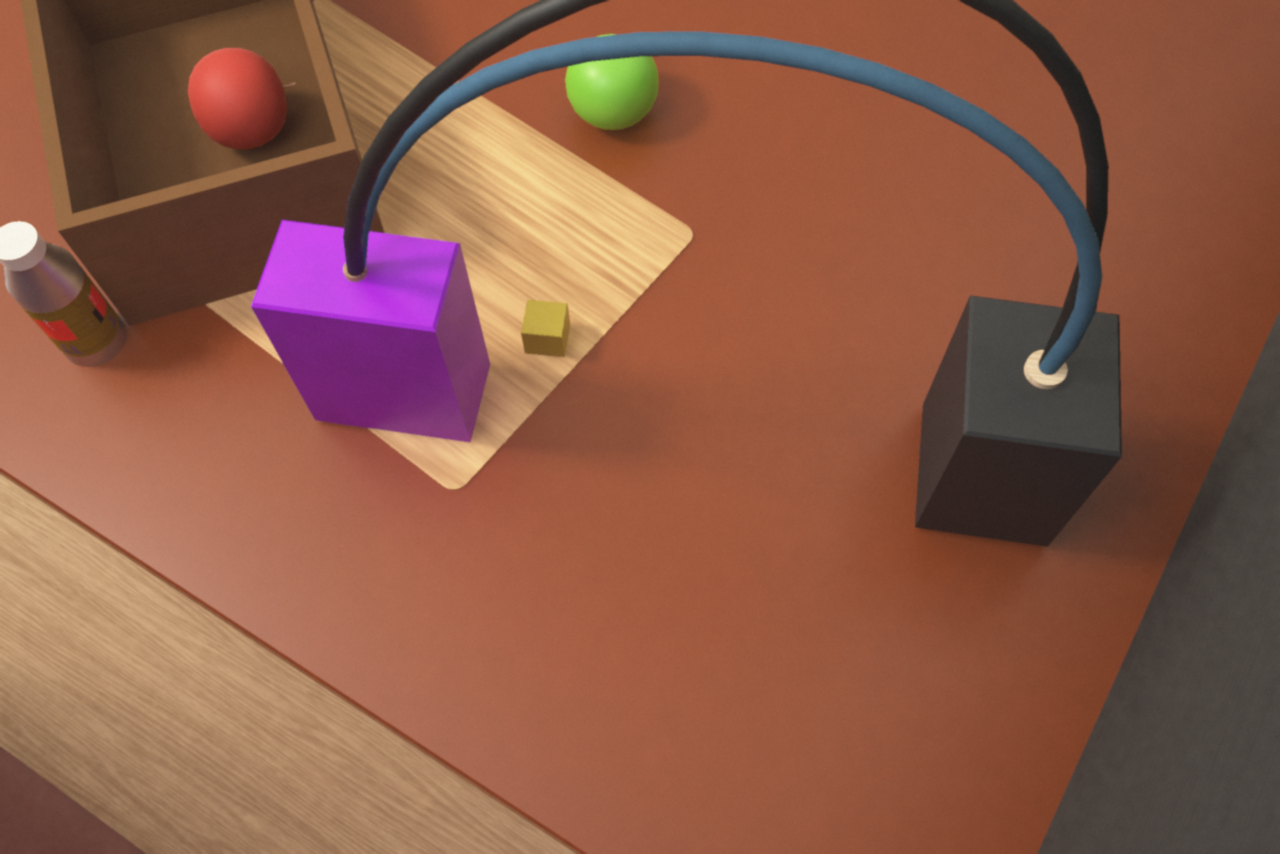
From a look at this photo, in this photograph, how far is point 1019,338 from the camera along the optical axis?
0.708 metres

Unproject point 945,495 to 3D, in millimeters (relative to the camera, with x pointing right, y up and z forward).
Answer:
(194, -43, 758)

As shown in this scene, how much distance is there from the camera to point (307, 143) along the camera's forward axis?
96.3cm

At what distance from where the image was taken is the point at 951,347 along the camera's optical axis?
764 mm

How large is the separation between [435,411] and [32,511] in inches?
36.95

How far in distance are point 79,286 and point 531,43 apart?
1.377ft

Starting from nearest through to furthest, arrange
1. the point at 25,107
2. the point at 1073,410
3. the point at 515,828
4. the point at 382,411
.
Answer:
1. the point at 1073,410
2. the point at 382,411
3. the point at 25,107
4. the point at 515,828

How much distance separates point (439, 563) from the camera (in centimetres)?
80.7

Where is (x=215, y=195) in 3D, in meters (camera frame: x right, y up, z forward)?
(-0.286, 0.156, 0.805)

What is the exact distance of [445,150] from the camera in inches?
37.87

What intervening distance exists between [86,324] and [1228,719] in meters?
0.746

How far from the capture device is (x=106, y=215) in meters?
0.789

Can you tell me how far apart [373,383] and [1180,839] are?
0.531m

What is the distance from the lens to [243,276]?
887mm

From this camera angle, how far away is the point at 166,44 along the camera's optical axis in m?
1.012

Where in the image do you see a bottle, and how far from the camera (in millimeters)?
[60, 297], 806 millimeters

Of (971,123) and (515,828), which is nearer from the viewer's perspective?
(971,123)

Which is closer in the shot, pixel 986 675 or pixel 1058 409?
pixel 1058 409
